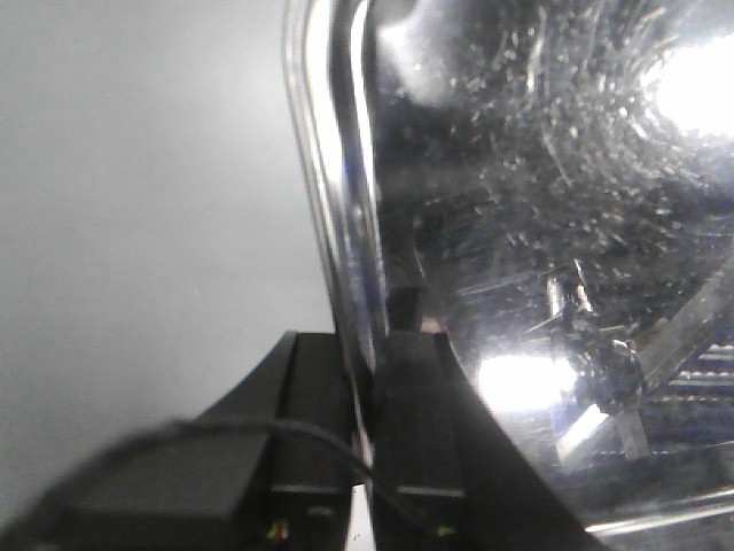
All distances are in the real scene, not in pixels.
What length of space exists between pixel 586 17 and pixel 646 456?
14.1 centimetres

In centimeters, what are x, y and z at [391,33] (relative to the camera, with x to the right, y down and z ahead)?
(0.8, -4.6, 12.2)

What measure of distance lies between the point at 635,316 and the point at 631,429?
46 mm

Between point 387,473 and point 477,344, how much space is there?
83 millimetres

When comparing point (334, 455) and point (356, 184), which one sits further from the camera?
point (356, 184)

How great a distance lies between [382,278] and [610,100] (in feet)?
0.218

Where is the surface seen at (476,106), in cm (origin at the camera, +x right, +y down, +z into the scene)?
(2.8, -3.2, 12.7)

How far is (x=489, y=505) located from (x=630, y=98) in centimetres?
9.7

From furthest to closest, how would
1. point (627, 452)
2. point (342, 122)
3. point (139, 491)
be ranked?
point (627, 452) > point (342, 122) > point (139, 491)

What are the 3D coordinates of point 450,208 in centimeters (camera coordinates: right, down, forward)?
(2.4, -1.0, 13.8)

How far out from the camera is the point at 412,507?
74 mm

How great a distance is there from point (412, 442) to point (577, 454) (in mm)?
122

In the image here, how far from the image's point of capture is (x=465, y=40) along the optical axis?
0.398 feet

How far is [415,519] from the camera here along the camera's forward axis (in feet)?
0.242

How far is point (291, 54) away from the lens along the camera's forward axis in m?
0.304

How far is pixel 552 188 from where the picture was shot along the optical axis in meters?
0.138

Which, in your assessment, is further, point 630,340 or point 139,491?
point 630,340

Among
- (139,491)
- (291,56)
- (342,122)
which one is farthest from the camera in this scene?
(291,56)

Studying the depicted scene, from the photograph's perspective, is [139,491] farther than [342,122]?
No

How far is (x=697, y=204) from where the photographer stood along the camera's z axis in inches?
5.48

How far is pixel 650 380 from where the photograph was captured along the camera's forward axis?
0.165m

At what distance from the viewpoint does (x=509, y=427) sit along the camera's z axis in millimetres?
176

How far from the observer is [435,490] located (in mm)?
74
